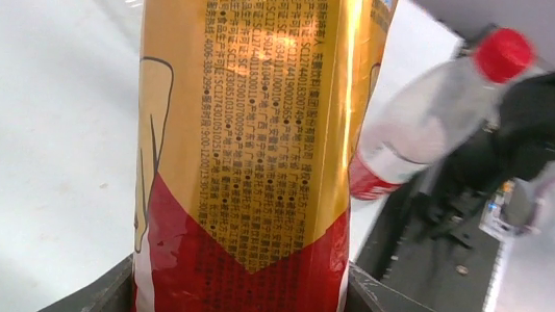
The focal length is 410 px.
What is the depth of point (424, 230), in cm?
45.9
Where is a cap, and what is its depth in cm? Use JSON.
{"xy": [505, 52], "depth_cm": 25.4}
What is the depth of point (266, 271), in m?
0.097
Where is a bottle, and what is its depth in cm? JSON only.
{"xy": [436, 113], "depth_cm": 30.1}
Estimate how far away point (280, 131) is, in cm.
9.1
